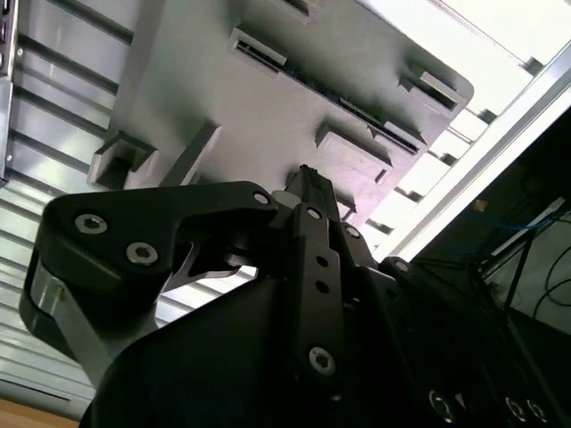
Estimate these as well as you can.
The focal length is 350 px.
Using depth, how far is the point at (19, 228) from the holder located at (223, 98)? (Unit: cm) Answer in JSON.

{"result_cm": 25.4}

Which lies at the greater depth: the point at (90, 262) or the holder located at (223, 98)? Answer in JSON.

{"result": "holder located at (223, 98)"}

Where along the depth axis is the point at (558, 222), counting from the camera? (Unit: cm) Answer in JSON.

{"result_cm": 110.8}

Distance of the point at (514, 167) from the lens? (Unit: cm) Answer in JSON.

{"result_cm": 112.5}

